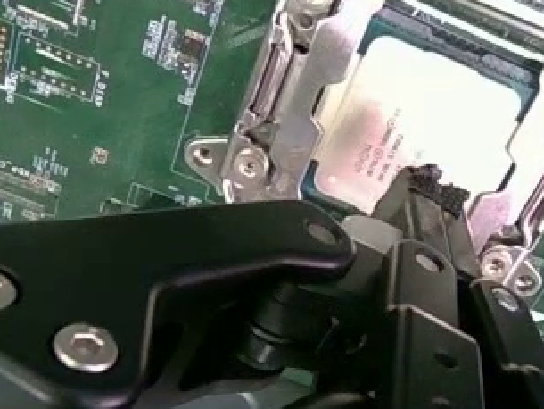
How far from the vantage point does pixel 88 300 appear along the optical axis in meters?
0.08

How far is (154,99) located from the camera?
0.18m

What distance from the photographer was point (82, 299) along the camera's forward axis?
3.18 inches

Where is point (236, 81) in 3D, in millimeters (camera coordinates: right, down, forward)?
(-8, -30, 178)

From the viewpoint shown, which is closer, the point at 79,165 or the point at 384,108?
the point at 384,108

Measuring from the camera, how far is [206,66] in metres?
0.18

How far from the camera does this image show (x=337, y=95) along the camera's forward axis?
0.17 m

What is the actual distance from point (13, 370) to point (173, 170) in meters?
0.12

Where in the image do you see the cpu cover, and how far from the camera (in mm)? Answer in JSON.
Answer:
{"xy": [330, 29], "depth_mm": 161}

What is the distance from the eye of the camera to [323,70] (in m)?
0.17

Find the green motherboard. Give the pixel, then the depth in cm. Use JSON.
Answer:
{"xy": [100, 29], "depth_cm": 17.8}

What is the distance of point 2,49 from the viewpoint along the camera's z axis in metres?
0.18

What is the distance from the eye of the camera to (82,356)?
73 mm

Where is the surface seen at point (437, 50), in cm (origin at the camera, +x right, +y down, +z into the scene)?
(3.8, -3.5, 16.2)

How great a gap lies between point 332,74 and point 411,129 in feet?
0.07

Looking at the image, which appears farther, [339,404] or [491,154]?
[491,154]

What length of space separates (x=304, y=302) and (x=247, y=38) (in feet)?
0.28
